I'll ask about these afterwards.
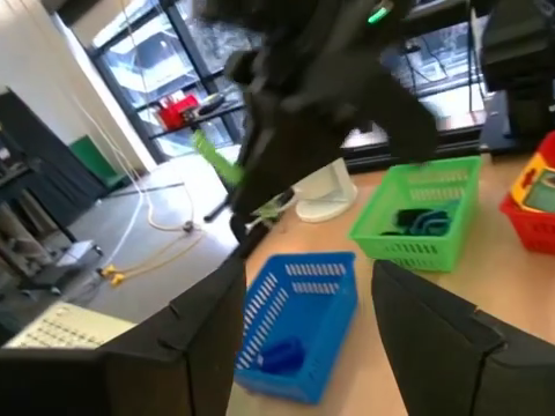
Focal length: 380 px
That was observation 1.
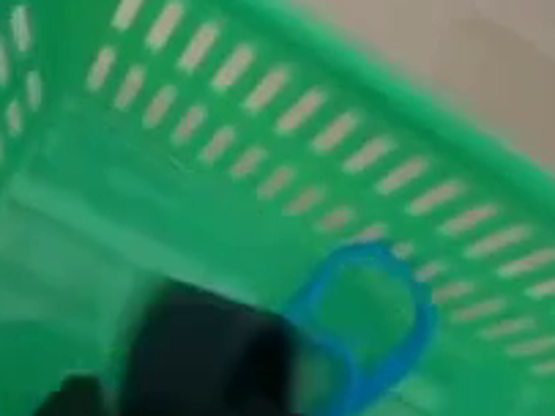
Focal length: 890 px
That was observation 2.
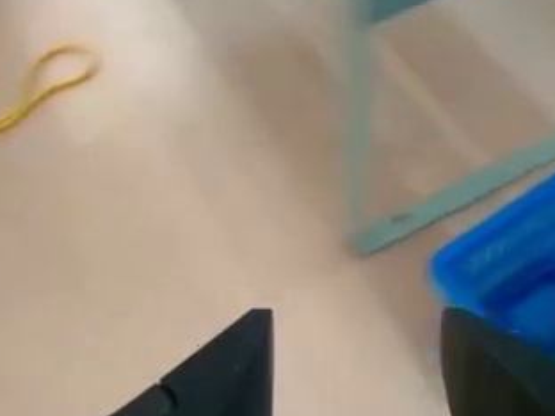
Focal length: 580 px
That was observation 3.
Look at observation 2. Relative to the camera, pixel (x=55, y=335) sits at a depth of 7 in.
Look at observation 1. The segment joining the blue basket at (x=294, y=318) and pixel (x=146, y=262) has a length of 104 in.
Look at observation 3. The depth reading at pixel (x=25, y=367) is 10 in.
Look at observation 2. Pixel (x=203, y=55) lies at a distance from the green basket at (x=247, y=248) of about 2 in.
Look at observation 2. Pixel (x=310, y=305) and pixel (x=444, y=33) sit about 3 in from each other.
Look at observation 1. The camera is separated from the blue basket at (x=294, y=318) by 17 in.
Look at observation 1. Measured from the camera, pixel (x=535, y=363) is 2 in away.
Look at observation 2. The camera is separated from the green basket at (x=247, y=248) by 8 in.
